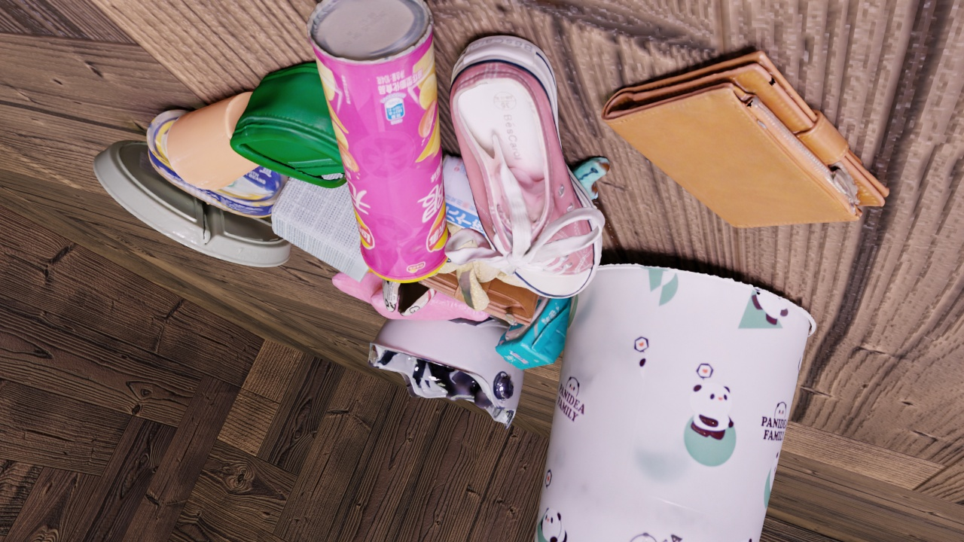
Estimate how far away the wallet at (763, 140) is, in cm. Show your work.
Endpoints: (603, 109), (887, 195)
Physical size ~ 16.8 cm
Size in pixels = sqrt((887 - 603)**2 + (195 - 109)**2) = 297 px
Focal length ~ 690 px
Depth = focal length * physical size / size in pixels = 690 * 16.8 / 297 = 39.0 cm
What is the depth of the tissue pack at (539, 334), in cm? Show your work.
Endpoints: (500, 356), (572, 299)
Physical size ~ 10.8 cm
Size in pixels = sqrt((572 - 500)**2 + (356 - 299)**2) = 92 px
Depth = focal length * physical size / size in pixels = 690 * 10.8 / 92 = 81.0 cm
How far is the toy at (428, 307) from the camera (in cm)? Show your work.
Endpoints: (332, 278), (486, 319)
Physical size ~ 20.7 cm
Size in pixels = sqrt((486 - 332)**2 + (319 - 278)**2) = 159 px
Depth = focal length * physical size / size in pixels = 690 * 20.7 / 159 = 89.8 cm
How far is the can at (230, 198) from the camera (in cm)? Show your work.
Endpoints: (147, 127), (271, 209)
Physical size ~ 15.5 cm
Size in pixels = sqrt((271 - 147)**2 + (209 - 127)**2) = 149 px
Depth = focal length * physical size / size in pixels = 690 * 15.5 / 149 = 71.8 cm
